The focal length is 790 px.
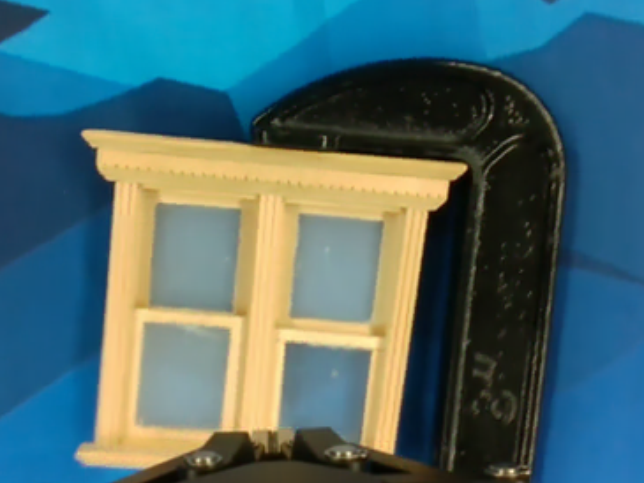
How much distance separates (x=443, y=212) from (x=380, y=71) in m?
0.069

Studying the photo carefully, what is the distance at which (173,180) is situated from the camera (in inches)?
13.40

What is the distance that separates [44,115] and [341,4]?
0.456 feet

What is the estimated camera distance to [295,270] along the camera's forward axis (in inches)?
14.14

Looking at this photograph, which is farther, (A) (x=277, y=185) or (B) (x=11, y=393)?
(B) (x=11, y=393)

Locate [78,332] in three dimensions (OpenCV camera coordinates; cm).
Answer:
(-11.1, 4.2, 35.9)

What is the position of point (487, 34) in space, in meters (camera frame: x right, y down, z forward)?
(0.072, -0.090, 0.352)

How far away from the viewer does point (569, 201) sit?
0.363m

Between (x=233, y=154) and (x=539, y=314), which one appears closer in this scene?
(x=233, y=154)

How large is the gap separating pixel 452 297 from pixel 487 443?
6.9cm

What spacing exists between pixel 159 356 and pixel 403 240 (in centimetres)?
12.1

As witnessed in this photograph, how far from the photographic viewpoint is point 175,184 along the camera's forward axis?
34.2 cm

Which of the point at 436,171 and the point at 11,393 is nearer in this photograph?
the point at 436,171

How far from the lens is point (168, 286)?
35.7 centimetres

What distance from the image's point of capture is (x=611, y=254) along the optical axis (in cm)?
36.7

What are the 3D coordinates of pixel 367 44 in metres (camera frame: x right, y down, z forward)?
(0.020, -0.086, 0.349)

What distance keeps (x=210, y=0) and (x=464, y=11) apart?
110 millimetres

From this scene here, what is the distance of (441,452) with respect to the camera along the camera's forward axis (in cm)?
35.9

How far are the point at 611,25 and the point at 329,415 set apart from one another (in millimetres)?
213

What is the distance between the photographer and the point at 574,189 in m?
0.362

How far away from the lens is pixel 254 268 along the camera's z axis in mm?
348
